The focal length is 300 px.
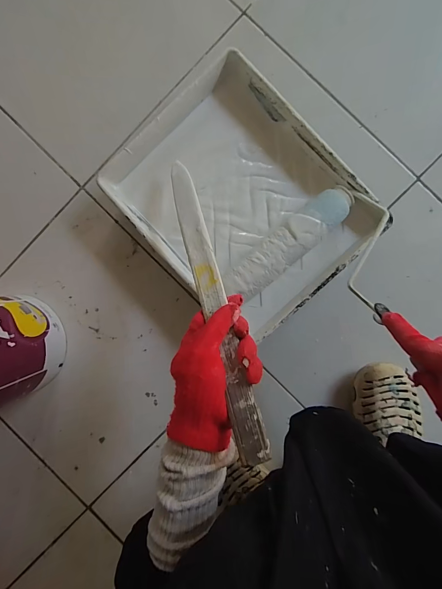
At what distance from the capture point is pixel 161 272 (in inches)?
20.03

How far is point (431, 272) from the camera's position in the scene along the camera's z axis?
0.483 metres

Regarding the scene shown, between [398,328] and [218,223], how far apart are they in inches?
11.43

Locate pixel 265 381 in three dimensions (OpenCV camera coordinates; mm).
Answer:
(76, 149, 504)

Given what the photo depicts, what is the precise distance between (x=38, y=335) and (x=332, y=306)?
470mm

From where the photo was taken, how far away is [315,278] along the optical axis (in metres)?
0.455

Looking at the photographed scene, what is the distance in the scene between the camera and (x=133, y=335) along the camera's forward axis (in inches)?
20.31

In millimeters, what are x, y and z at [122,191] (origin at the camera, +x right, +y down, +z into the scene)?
(-154, -161, 464)

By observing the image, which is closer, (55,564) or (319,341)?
(319,341)

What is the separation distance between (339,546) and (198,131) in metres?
0.521

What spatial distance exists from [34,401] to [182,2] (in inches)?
29.05

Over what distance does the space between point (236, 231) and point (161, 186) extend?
141 millimetres

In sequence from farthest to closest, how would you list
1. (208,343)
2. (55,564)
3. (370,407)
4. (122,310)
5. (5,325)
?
(55,564) > (122,310) > (370,407) > (5,325) > (208,343)

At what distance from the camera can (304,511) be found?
241 mm

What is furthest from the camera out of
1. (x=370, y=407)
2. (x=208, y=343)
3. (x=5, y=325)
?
(x=370, y=407)

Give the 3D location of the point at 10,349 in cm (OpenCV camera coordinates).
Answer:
(-28.2, 7.3, 39.6)

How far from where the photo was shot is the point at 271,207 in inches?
18.34

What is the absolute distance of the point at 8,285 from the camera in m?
0.513

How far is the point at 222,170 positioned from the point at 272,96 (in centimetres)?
12.2

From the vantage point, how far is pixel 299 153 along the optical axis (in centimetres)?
46.3

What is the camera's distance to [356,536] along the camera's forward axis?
0.229m

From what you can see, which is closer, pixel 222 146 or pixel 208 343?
pixel 208 343
